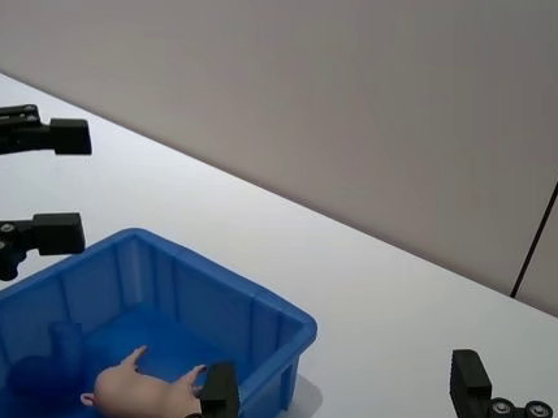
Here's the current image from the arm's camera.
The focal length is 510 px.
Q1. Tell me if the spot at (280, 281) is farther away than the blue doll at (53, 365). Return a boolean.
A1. true

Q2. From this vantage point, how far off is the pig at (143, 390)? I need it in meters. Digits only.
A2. 0.329

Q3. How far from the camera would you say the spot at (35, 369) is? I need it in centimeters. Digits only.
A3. 35.0

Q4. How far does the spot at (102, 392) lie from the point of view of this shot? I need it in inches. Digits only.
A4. 13.0

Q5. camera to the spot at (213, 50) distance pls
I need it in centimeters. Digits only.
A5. 61.3

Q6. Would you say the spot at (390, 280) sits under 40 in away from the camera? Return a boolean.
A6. true

